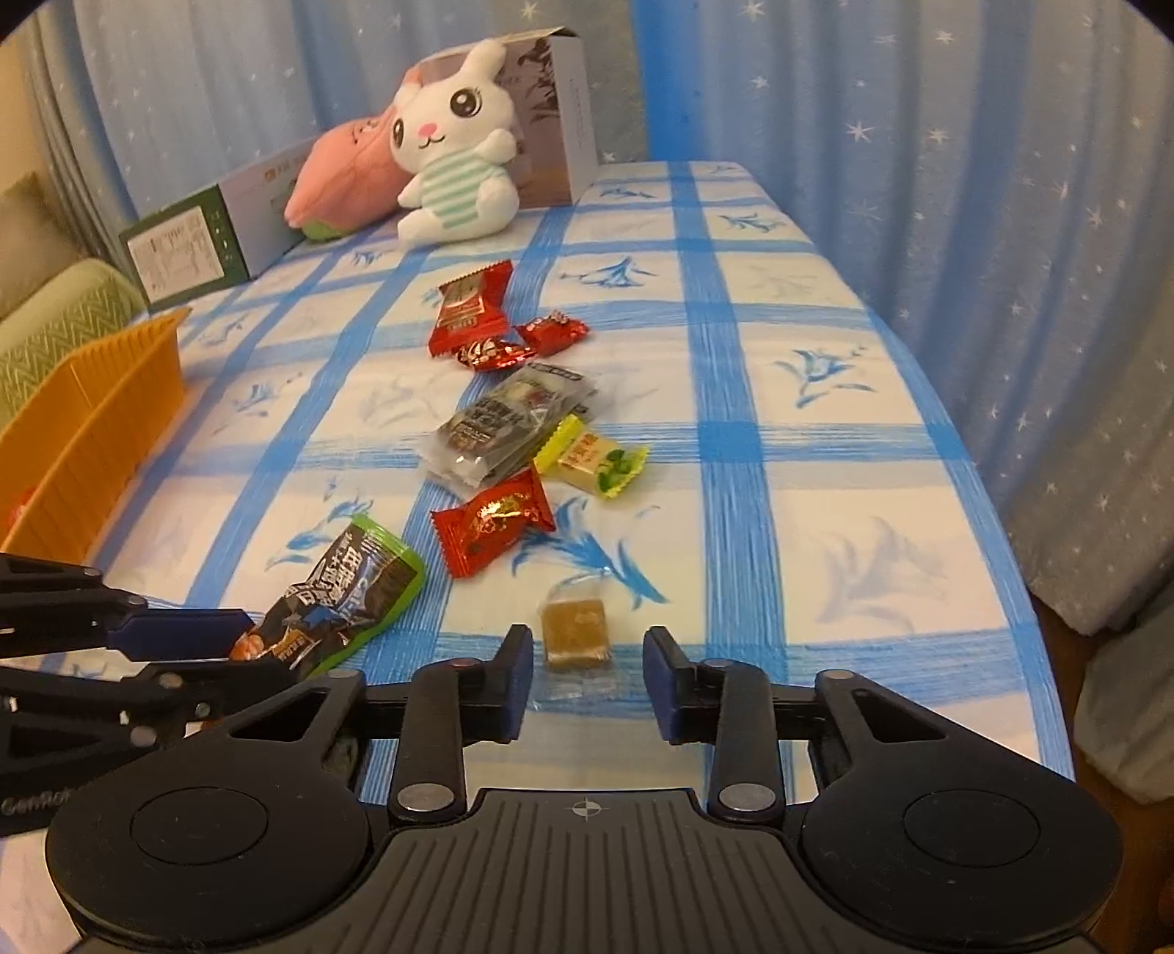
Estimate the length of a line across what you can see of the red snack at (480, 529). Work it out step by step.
Physical size ≈ 4.5 cm
Opposite edges: (442, 548), (546, 498)
Size in the image = sqrt((546 - 442)^2 + (548 - 498)^2) = 115 px
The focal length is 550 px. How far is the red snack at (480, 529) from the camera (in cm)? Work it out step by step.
Distance = focal length * physical size / size in the image = 550 * 4.5 / 115 = 21.5 cm
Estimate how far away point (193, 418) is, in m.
0.325
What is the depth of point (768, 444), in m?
0.236
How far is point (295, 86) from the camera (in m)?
0.614
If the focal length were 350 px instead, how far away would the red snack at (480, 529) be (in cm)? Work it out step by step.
Distance = focal length * physical size / size in the image = 350 * 4.5 / 115 = 13.7 cm
